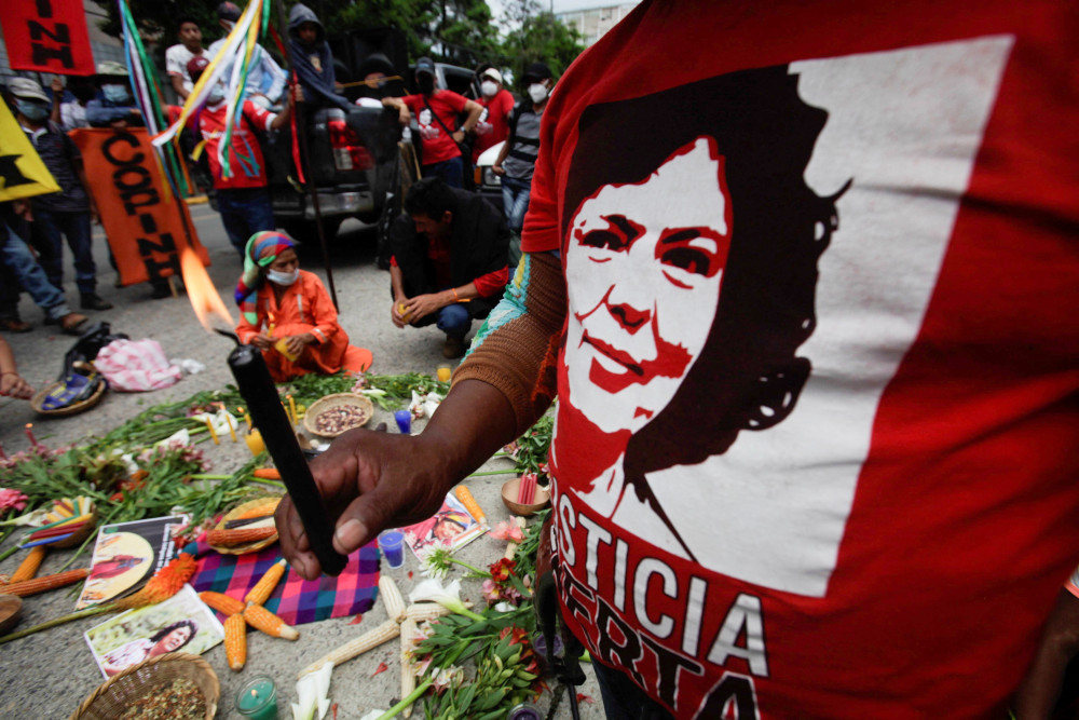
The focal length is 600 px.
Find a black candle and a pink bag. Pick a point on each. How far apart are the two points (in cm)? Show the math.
Black candle: pixel (285, 451), depth ≈ 53.7 cm
Pink bag: pixel (136, 366), depth ≈ 247.3 cm
Difference across the image ≈ 142.4 cm
Depth difference = 247.3 - 53.7 = 193.6 cm
Distance = sqrt(difference across the image^2 + depth difference^2) = sqrt(142.4^2 + 193.6^2) = 240.3 cm
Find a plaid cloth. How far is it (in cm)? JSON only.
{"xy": [291, 585], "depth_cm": 151.1}
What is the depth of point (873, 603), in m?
0.532
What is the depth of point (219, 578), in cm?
154.2
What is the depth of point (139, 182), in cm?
304.2
